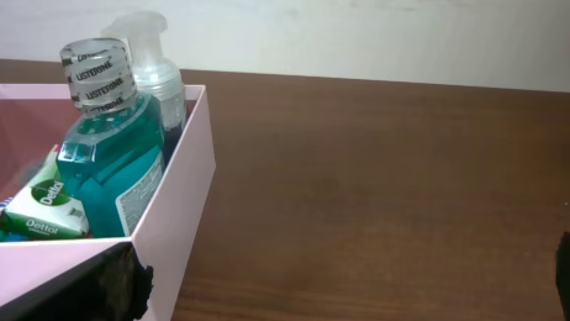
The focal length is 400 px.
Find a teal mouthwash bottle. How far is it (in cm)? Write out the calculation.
Location: (109, 162)
Endpoints: (66, 137), (163, 137)
Apparent size = 163 - 66 = 97 px
True size: about 5.6 cm
Distance from the camera = focal length * true size / apparent size = 400 * 5.6 / 97 = 23.1 cm
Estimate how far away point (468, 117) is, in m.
0.53
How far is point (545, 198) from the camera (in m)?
0.39
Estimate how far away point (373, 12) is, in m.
0.58
